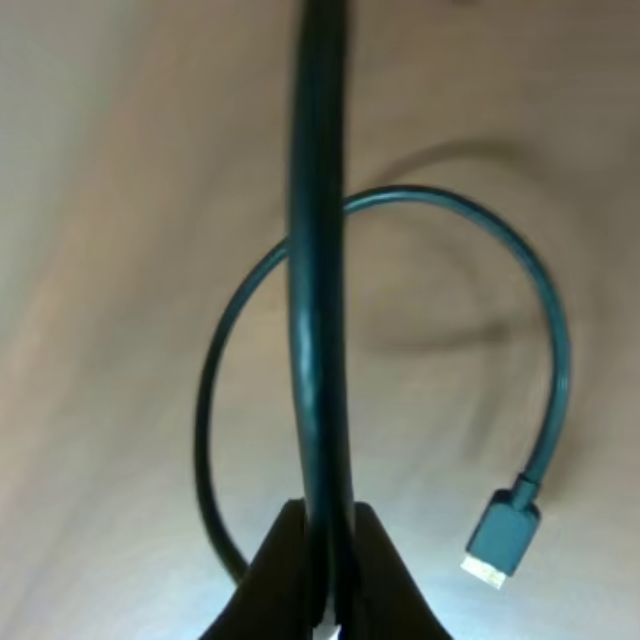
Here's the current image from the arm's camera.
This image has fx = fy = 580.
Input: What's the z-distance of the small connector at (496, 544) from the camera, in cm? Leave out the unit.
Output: 19.2
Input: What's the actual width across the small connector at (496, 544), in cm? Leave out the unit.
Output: 1.6
